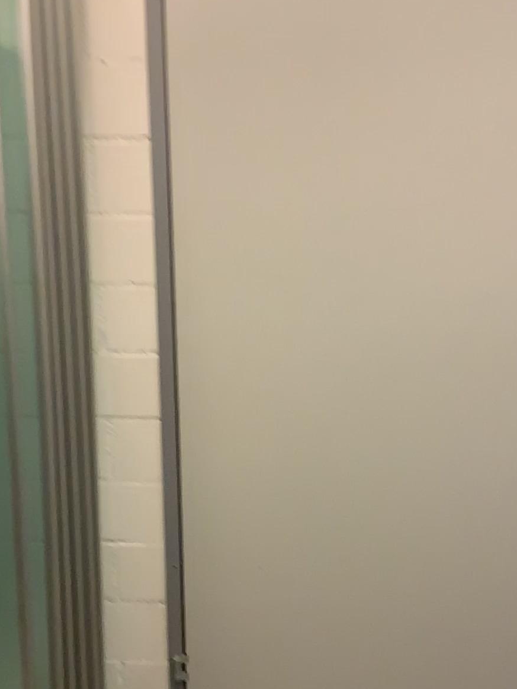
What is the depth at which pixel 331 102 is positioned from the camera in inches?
73.3

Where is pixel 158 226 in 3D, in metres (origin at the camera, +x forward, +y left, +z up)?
(1.96, 0.21, 0.24)

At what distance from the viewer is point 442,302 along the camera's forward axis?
1935 mm

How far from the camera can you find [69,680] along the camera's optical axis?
6.13 ft

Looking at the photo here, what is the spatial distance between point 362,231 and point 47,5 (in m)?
0.73

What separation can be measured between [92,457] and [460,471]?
779 mm

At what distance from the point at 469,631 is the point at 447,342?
0.66 m

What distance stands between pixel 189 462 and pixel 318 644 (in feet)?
1.70

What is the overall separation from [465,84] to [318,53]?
0.94ft

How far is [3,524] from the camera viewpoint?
85.6 inches

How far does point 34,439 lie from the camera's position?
1.71 m

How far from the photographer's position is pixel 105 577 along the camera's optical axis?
7.11 ft

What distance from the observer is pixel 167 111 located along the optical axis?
1.90 meters

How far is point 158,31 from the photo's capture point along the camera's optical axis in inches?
73.5

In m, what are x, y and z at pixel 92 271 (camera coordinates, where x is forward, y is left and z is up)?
(1.97, 0.34, 0.15)

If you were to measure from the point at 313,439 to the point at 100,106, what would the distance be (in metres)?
0.81

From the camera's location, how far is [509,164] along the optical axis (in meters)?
1.86

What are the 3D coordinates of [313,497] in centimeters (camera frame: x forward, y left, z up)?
(206, -12, -33)
